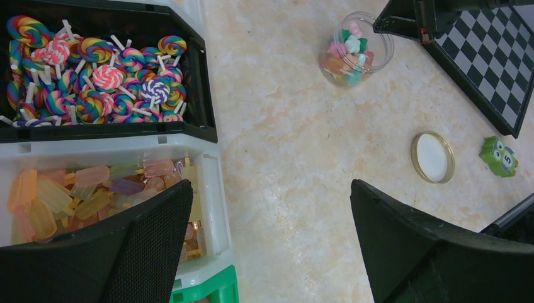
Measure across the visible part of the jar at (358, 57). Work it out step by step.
Physical size ≈ 7.9 cm
Edges: (336, 30), (372, 73)
Size in the image = √((372 - 336)² + (73 - 30)²) = 56 px
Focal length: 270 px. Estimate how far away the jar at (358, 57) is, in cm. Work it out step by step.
Depth = focal length × physical size / size in the image = 270 × 7.9 / 56 = 38.1 cm
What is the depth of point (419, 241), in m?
0.080
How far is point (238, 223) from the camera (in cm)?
30.6
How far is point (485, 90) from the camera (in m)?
0.506
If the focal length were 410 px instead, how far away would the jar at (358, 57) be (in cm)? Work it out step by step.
Depth = focal length × physical size / size in the image = 410 × 7.9 / 56 = 57.8 cm
